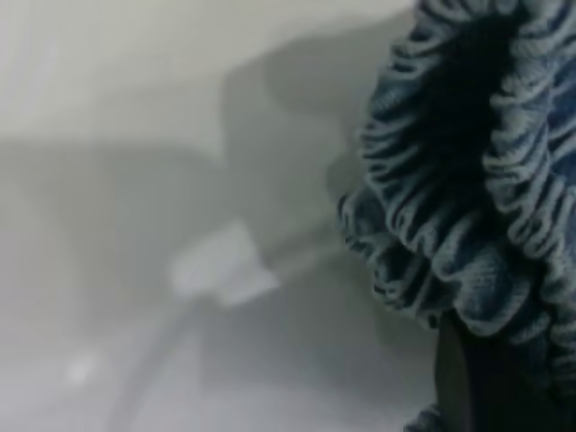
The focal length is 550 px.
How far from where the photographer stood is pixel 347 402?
149mm

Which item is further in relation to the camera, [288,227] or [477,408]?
[288,227]

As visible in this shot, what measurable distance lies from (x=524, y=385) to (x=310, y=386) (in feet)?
0.207

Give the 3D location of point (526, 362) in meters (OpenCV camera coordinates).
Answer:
(0.044, 0.027, 0.106)

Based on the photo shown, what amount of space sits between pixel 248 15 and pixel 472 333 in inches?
3.86

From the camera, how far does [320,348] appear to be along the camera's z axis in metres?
0.149

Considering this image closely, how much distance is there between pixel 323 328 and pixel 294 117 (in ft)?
0.192

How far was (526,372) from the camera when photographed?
0.340 ft

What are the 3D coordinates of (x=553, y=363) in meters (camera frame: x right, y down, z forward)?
(0.047, 0.026, 0.102)

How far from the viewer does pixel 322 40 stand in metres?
0.151

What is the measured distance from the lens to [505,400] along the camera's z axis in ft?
0.294

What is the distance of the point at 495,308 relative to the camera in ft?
0.339

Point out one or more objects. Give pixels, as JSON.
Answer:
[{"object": "gathered waistband", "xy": [468, 180]}]

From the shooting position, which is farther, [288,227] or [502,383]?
[288,227]

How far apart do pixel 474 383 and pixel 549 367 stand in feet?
0.057

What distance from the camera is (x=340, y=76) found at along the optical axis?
0.153m

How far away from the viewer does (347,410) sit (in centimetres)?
14.9
